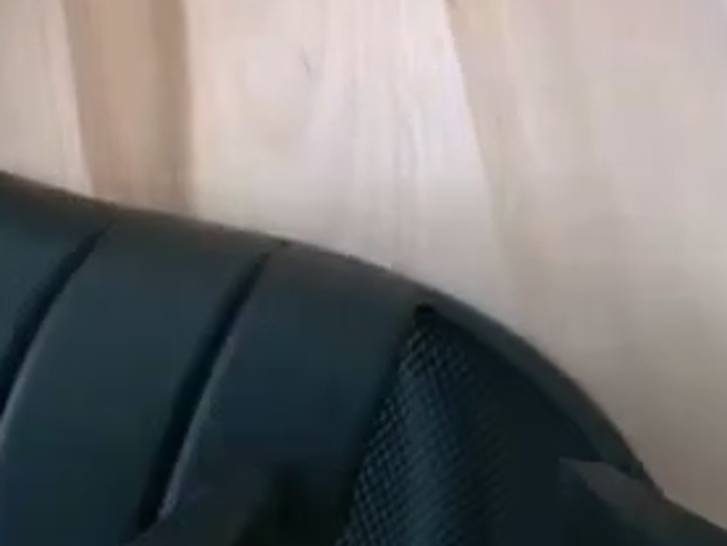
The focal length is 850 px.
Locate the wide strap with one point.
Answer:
[295,479]

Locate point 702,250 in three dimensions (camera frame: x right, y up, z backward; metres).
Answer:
(0.059, 0.004, -0.150)

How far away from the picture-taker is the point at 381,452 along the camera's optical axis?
0.117 metres

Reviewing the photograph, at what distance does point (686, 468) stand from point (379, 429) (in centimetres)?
6.1

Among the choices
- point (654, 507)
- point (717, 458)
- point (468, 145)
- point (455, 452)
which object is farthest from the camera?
point (468, 145)

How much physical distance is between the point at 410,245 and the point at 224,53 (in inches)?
2.34

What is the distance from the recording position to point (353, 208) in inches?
6.70

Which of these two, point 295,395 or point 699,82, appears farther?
point 699,82

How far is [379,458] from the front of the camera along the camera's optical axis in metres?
0.117

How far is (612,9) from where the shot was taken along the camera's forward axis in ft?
0.535

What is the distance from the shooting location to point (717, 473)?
14.3cm

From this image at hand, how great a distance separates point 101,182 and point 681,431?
0.423 feet

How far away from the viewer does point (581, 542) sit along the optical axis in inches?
3.64

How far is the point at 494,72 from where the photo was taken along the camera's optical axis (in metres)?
0.167

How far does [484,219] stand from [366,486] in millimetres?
65

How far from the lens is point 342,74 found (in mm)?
176

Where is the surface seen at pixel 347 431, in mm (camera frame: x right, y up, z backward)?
(-2, -22, -116)

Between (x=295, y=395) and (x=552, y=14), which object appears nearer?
(x=295, y=395)
